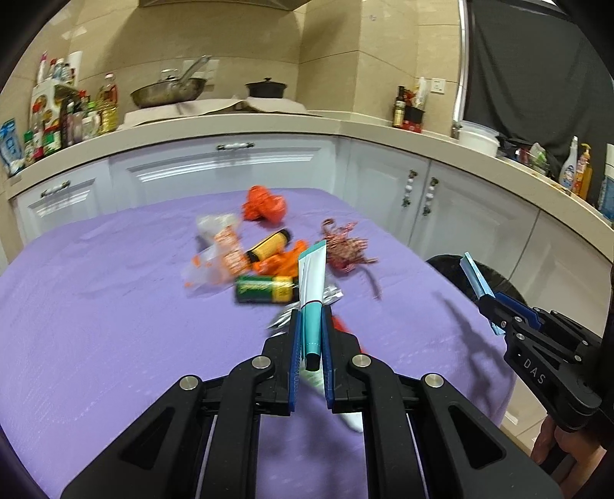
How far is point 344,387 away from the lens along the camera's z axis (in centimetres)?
6.9

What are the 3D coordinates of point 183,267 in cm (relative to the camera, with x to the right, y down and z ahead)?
(-14.7, 1.1, 24.4)

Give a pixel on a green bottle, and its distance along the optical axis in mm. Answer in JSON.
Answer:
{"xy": [265, 290], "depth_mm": 204}

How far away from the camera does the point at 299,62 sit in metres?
1.025

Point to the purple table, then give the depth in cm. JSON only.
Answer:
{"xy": [115, 307], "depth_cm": 17.5}

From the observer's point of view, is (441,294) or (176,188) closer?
(441,294)

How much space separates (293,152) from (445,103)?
0.859 metres

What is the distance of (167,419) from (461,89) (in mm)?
1452

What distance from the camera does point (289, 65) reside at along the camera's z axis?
3.342ft

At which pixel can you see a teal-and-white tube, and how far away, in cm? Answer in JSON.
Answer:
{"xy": [313, 284], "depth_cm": 13.1}

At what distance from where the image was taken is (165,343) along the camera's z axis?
0.158 meters

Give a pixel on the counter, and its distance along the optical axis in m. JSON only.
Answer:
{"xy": [230, 123], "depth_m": 0.583}

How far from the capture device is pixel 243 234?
316 millimetres

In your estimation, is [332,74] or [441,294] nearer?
[441,294]

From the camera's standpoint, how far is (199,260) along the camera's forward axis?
207 millimetres

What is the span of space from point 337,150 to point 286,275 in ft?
2.586

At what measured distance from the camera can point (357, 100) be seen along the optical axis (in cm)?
85.0

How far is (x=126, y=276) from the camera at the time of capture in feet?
0.707

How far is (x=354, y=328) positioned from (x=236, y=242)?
14.2 cm

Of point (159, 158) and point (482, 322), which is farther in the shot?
point (159, 158)

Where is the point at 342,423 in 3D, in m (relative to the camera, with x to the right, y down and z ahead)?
(0.021, 0.108, 0.125)
